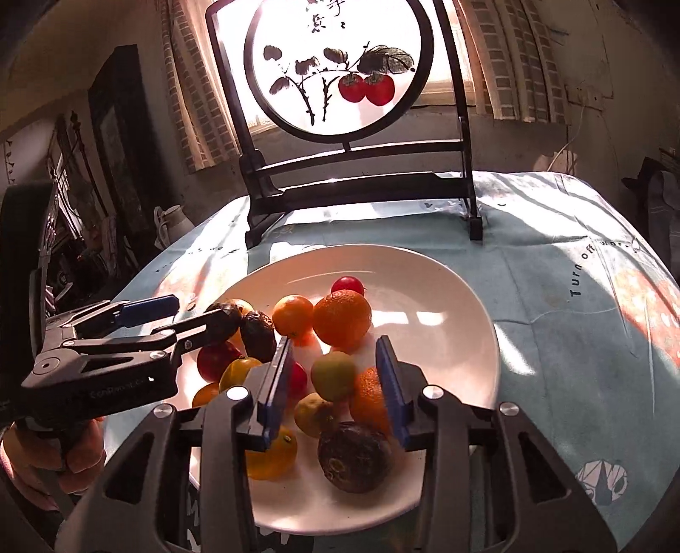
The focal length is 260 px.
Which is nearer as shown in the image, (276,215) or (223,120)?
(276,215)

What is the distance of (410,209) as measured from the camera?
0.396 metres

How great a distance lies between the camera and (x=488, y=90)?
0.505 m

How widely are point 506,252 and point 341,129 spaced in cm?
27.6

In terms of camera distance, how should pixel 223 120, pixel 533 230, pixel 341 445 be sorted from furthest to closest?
pixel 223 120 → pixel 533 230 → pixel 341 445

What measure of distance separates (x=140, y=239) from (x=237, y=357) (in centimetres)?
180.8

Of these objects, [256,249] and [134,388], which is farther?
[256,249]

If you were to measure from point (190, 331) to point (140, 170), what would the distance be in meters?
1.630

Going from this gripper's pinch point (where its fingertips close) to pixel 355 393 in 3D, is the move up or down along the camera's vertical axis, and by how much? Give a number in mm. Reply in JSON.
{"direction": "down", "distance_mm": 30}

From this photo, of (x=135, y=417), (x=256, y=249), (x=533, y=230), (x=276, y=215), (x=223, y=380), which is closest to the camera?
(x=223, y=380)

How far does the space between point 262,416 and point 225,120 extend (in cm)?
121.3

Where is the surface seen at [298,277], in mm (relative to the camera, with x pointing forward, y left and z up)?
(278, 41, 0)

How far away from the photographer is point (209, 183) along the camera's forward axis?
1.225m

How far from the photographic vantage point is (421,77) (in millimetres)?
233

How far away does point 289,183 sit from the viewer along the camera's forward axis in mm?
1051

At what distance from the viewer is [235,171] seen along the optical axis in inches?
45.12

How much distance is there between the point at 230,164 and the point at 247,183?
0.908 metres

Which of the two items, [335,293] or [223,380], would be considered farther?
[335,293]

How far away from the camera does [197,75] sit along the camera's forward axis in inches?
30.03

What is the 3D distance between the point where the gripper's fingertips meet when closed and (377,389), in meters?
0.032

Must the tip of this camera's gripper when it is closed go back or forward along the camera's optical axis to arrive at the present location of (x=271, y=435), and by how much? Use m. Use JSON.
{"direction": "back", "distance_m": 0.058}

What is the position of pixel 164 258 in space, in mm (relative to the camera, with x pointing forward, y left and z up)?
(454, 355, 39)

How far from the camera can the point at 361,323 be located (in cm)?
18.7

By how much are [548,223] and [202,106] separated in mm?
1266

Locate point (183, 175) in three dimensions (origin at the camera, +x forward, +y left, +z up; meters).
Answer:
(1.236, 0.883, 0.586)

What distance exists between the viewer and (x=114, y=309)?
142mm

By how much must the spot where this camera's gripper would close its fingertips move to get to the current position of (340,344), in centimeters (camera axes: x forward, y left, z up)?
(6.2, -0.1, -1.4)
